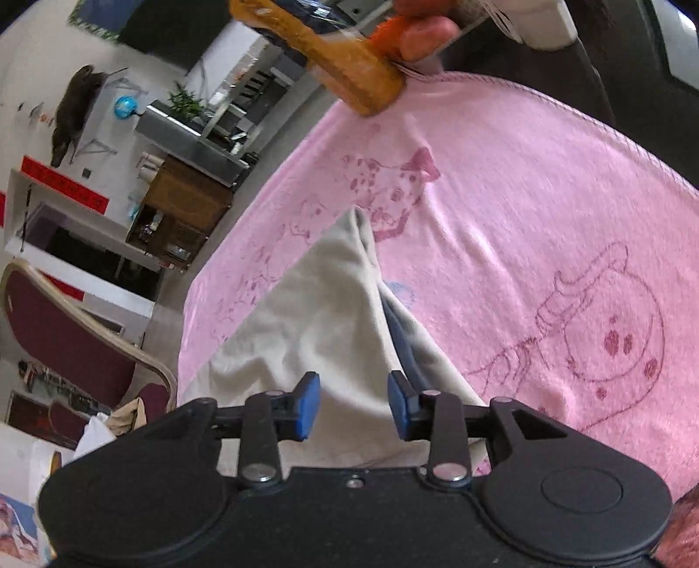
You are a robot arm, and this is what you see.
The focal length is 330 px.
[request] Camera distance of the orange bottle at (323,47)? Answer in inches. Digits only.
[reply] 11.8
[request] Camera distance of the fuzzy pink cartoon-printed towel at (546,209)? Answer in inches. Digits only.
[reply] 7.2
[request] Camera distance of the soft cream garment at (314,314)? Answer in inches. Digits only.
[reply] 10.4
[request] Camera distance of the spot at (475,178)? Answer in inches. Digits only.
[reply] 9.2
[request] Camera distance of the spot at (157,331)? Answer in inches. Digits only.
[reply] 109.6
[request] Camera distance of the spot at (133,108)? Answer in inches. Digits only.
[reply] 62.9
